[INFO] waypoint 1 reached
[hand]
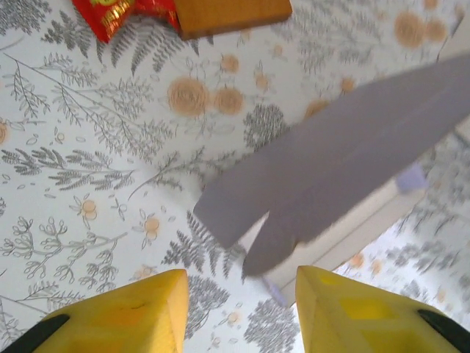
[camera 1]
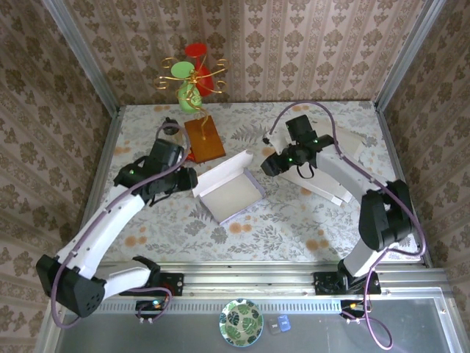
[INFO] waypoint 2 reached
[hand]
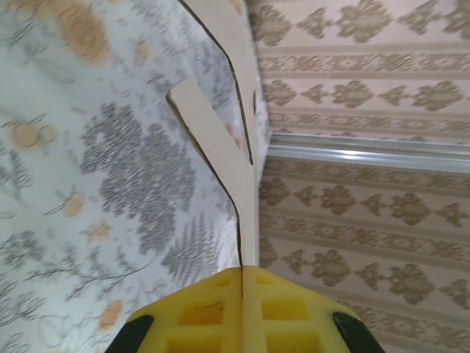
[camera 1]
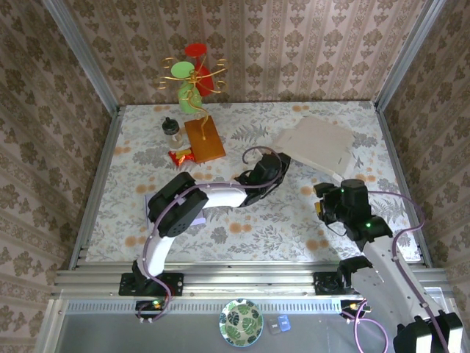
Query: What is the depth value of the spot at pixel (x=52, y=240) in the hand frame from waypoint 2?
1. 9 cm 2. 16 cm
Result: 2. 16 cm
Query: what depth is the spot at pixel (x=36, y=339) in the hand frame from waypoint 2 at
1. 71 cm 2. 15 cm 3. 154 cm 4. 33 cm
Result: 2. 15 cm
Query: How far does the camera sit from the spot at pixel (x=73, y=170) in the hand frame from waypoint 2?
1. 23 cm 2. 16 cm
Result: 2. 16 cm
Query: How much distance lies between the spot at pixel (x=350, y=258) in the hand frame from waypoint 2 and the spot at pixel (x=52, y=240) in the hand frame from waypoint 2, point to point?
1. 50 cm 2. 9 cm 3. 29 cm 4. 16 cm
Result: 1. 50 cm
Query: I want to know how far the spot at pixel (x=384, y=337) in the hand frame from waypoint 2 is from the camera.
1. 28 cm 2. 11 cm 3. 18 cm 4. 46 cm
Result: 4. 46 cm
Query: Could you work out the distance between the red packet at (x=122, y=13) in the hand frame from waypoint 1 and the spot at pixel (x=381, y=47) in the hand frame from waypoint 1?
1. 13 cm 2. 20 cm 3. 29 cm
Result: 3. 29 cm
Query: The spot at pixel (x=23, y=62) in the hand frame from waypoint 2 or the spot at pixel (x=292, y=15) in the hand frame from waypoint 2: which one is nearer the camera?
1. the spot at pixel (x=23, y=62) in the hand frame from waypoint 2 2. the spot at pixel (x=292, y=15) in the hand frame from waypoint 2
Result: 1. the spot at pixel (x=23, y=62) in the hand frame from waypoint 2
